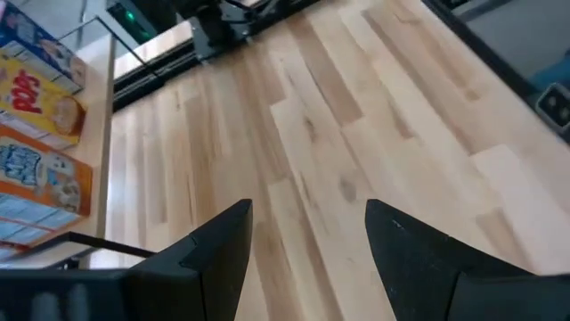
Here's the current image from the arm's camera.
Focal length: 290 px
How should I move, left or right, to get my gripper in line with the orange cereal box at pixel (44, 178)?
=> My answer: left.
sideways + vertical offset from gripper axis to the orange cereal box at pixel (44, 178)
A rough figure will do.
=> It's 26 cm to the left and 6 cm down in the gripper's frame.
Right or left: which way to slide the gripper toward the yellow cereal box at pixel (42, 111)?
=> Left.
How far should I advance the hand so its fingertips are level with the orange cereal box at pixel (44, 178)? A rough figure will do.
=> 18 cm or so.
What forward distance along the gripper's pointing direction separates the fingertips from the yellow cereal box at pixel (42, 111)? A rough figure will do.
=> Looks like 27 cm.
